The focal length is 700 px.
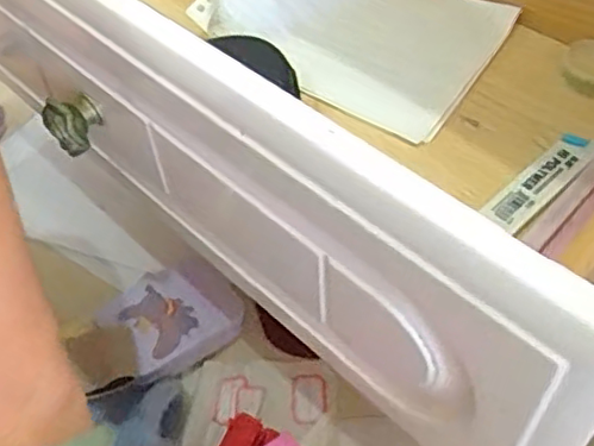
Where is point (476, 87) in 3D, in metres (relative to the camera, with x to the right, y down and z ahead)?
(0.107, -0.081, 0.415)

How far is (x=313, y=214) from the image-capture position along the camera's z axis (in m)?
0.270

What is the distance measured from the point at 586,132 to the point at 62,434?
295mm

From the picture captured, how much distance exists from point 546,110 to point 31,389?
0.986 feet

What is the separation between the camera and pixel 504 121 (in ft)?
1.301

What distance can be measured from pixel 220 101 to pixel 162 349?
25.1 cm

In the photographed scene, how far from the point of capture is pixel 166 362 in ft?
1.545

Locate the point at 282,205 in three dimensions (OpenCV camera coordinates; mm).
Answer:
(-6, -8, 286)

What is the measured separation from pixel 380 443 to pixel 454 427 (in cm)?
16.9

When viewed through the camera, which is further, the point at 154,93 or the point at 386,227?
the point at 154,93

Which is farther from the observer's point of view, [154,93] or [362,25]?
[362,25]

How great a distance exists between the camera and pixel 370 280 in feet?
0.882

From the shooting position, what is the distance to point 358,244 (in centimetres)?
25.7

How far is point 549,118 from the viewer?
0.393 meters

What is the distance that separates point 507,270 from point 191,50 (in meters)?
0.147

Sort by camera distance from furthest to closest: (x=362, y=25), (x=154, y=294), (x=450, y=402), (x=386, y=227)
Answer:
(x=154, y=294)
(x=362, y=25)
(x=450, y=402)
(x=386, y=227)

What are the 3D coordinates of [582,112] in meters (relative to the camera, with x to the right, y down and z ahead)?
(0.159, -0.062, 0.391)

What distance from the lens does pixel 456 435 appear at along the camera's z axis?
30.7cm

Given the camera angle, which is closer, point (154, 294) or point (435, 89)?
point (435, 89)

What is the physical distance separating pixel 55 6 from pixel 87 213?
0.940ft

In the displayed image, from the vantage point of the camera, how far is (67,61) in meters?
0.361

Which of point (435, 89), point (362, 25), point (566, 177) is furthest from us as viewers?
point (362, 25)

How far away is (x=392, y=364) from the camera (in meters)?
0.308
